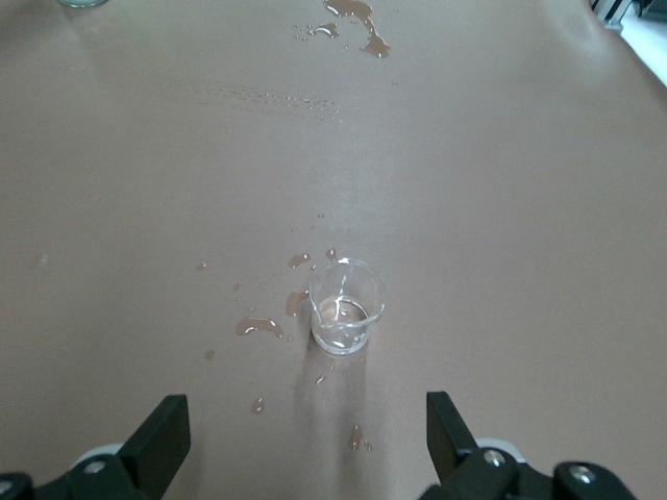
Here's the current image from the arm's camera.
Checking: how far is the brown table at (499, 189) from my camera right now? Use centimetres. approx. 40.6 cm
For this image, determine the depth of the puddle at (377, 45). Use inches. approx. 21.5 in
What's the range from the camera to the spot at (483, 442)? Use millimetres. approx. 267 mm
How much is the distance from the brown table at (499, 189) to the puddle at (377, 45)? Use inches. approx. 11.1 in
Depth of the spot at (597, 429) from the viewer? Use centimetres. approx. 28.2 cm
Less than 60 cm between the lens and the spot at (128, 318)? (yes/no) yes
